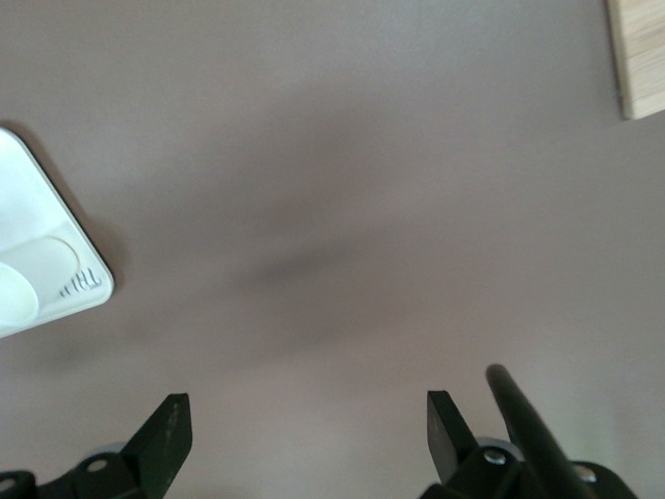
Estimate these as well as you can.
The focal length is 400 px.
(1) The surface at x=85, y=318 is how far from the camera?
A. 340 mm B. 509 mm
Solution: B. 509 mm
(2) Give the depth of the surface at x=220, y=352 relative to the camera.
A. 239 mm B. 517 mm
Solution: B. 517 mm
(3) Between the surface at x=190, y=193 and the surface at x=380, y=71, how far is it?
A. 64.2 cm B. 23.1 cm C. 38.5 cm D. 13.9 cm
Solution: B. 23.1 cm
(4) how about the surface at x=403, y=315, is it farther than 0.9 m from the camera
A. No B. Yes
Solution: A. No
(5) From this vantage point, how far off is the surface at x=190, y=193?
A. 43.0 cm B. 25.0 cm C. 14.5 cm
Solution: A. 43.0 cm
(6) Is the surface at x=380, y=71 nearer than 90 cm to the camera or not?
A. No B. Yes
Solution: B. Yes
